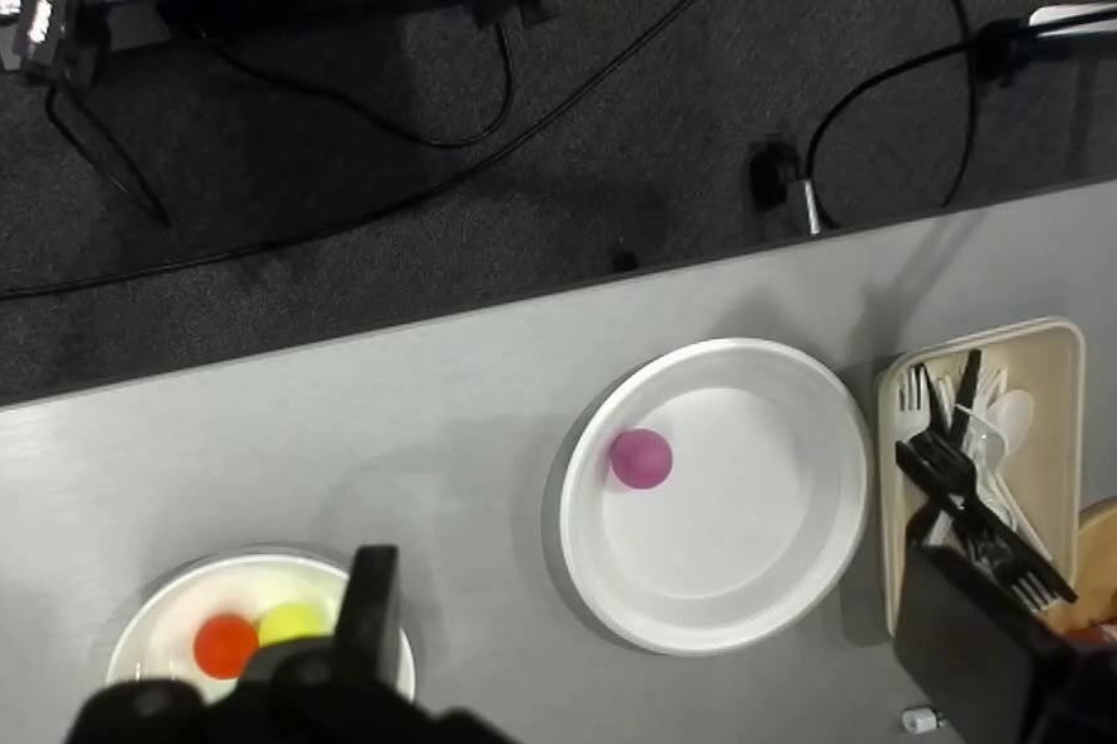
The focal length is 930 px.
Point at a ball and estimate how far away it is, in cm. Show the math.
Location: (640, 457)
Edges: (609, 458), (672, 458)
Size in the image = 672 - 609 = 63 px
Real size ≈ 4.0 cm
Distance from the camera = focal length · real size / size in the image = 930 · 4.0 / 63 = 59.0 cm
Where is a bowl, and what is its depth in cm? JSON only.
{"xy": [141, 638], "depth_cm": 54.3}
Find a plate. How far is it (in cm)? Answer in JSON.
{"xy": [729, 545], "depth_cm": 66.2}
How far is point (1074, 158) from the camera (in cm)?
146.9
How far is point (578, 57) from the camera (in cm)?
125.9
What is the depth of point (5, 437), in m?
0.54
